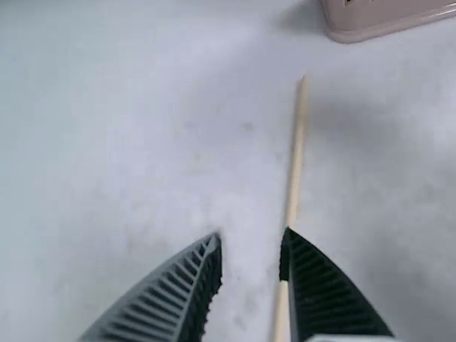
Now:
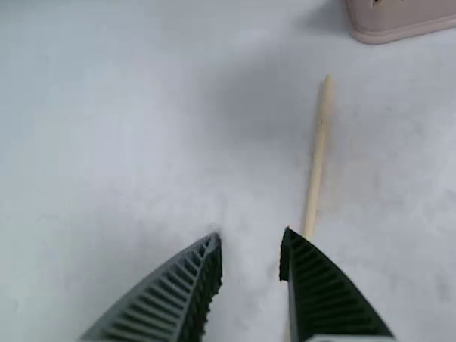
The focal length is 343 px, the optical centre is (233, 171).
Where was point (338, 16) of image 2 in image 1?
[314, 16]
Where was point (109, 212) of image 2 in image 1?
[97, 216]
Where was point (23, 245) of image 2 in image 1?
[13, 251]
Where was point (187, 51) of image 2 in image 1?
[168, 55]
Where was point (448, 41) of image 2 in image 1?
[419, 38]
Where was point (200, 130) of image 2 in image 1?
[184, 132]
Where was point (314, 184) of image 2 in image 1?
[295, 181]
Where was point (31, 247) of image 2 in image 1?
[21, 253]
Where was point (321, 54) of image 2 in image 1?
[298, 54]
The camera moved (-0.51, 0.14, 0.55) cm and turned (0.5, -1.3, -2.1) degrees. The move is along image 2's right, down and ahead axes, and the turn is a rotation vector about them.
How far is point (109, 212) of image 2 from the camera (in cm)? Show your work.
Same point in image 1: (97, 216)
Lens distortion: small
Without the rotation = (97, 216) rotated by (-0.5, 1.3, 2.1) degrees = (104, 214)
Parallax in x = 104 - 109 = -5 px, too small to triangulate
Depth by eye ≈ 20.3 cm
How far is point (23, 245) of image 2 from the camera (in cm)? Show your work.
Same point in image 1: (13, 251)
Lens distortion: small
Without the rotation = (13, 251) rotated by (-0.5, 1.3, 2.1) degrees = (21, 245)
Parallax in x = 21 - 23 = -2 px, too small to triangulate
Depth by eye ≈ 20.9 cm
